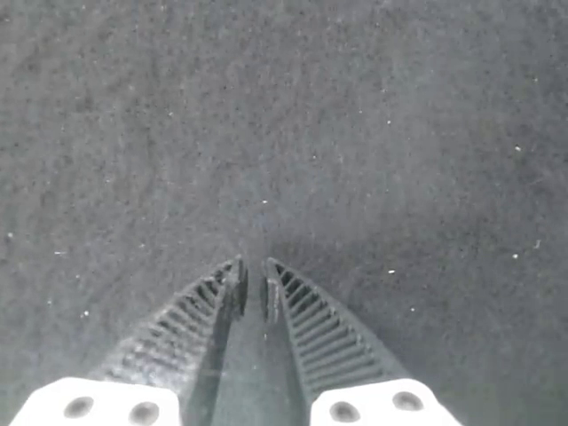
In camera coordinates, pixel (387, 174) has a depth of 5.7 in.
distance from pixel (485, 220) to pixel (457, 176) is roughly 0.7 in
The distance of pixel (507, 329) from pixel (438, 84) is about 3.5 in.
Measured from the camera, pixel (147, 90) is 5.9 in away.
Pixel (485, 220) sits 5.6 in from the camera.
The distance from the camera to pixel (507, 329) comes out to 5.4 in.
